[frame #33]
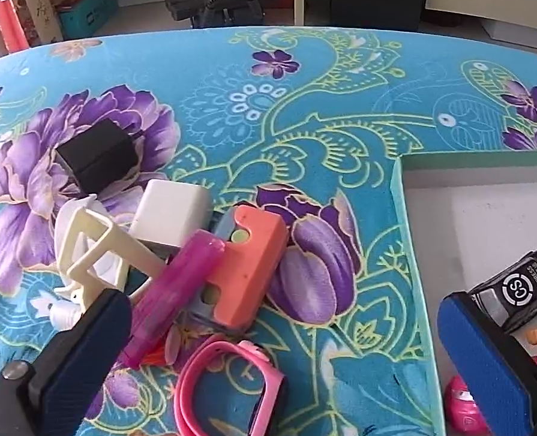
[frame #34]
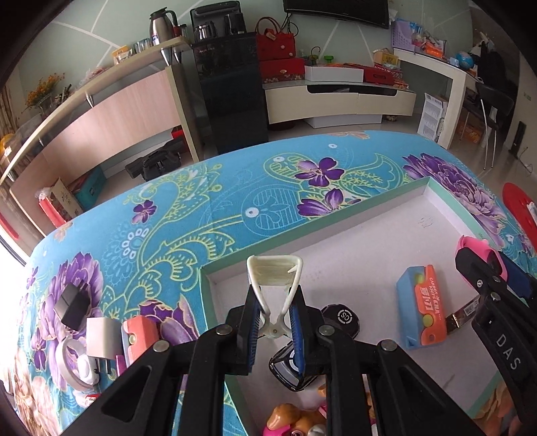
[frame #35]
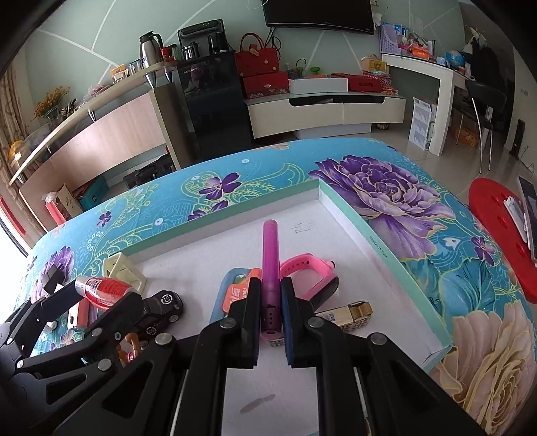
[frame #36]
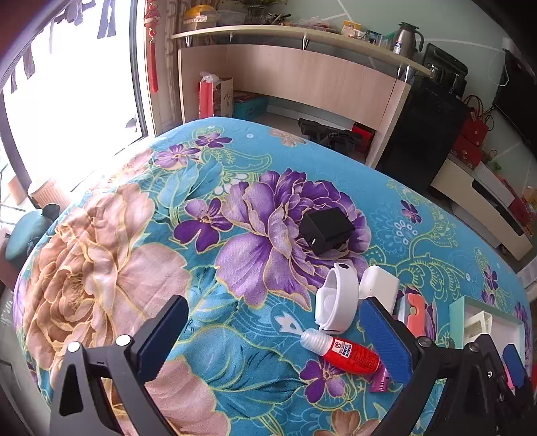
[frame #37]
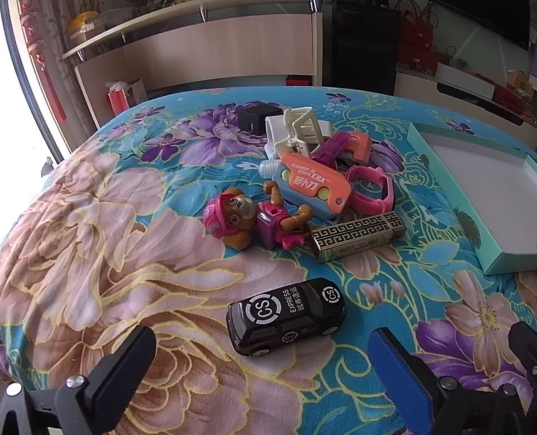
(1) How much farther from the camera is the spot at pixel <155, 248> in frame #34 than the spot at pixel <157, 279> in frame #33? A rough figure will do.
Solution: 3 cm
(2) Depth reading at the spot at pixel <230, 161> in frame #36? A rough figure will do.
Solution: 30 cm
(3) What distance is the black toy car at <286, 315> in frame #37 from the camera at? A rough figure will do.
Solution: 12 cm
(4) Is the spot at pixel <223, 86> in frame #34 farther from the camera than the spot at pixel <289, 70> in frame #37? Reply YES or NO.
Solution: NO
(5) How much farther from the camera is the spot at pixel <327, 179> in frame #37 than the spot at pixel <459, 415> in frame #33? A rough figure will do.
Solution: 8 cm
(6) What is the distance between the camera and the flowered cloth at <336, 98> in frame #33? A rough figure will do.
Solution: 28 cm
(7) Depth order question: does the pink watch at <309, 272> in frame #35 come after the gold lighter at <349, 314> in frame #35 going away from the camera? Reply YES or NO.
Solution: YES
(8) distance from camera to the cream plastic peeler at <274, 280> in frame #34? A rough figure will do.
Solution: 12 cm
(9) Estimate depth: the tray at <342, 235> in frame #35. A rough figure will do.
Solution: 21 cm
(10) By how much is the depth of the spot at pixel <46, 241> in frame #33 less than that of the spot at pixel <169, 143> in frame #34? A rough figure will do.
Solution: 82 cm
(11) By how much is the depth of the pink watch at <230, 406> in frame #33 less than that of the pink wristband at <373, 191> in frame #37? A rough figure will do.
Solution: 8 cm
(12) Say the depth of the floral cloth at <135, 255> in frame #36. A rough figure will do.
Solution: 18 cm
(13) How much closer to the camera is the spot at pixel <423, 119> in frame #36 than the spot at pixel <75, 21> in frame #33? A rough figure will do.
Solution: 43 cm
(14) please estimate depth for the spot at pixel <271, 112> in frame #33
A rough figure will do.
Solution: 27 cm
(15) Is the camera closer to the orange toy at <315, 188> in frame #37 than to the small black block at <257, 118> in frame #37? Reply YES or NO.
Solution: YES
